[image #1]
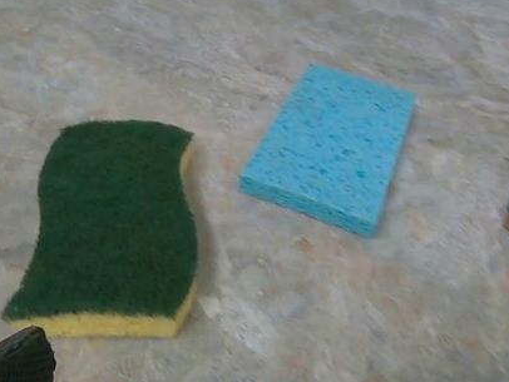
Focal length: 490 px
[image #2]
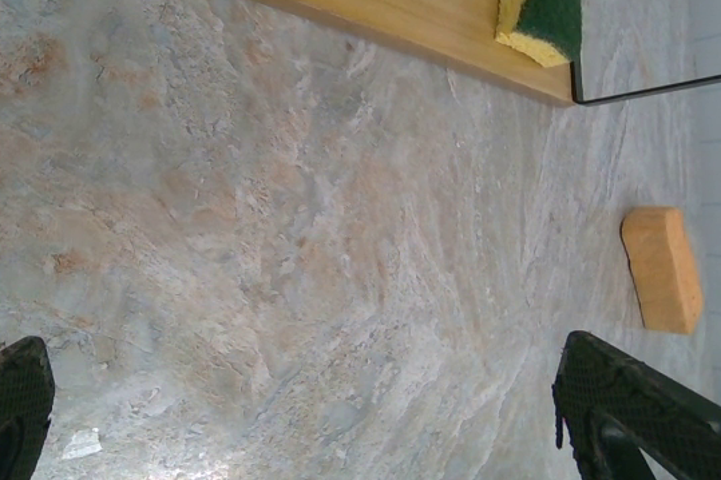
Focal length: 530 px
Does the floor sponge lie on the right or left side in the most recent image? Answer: right
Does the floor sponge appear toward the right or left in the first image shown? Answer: left
